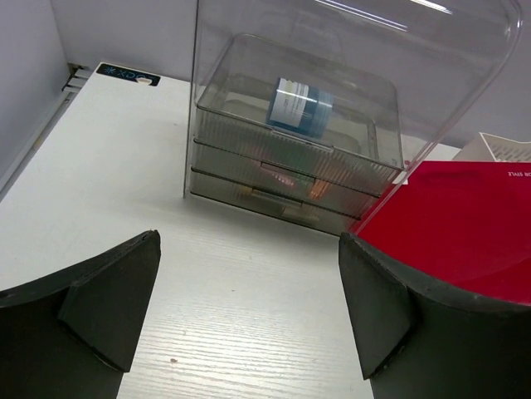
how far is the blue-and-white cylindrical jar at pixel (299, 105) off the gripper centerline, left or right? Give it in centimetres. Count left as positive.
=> -5.0
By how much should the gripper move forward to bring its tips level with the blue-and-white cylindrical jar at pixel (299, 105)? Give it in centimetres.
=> 24.8
